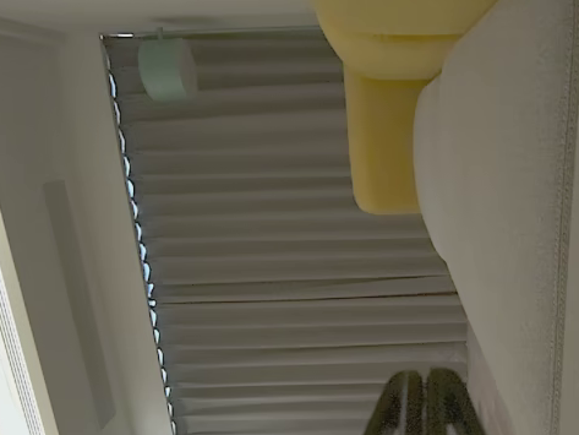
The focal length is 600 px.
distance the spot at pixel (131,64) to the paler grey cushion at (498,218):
11 feet
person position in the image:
not in view
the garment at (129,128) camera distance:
no garment visible
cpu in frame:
no
